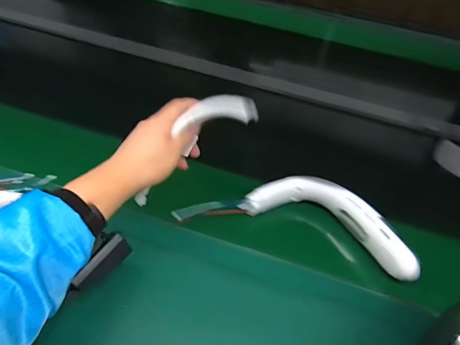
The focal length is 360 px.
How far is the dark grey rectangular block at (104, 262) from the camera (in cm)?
38.4
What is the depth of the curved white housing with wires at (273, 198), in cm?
51.3
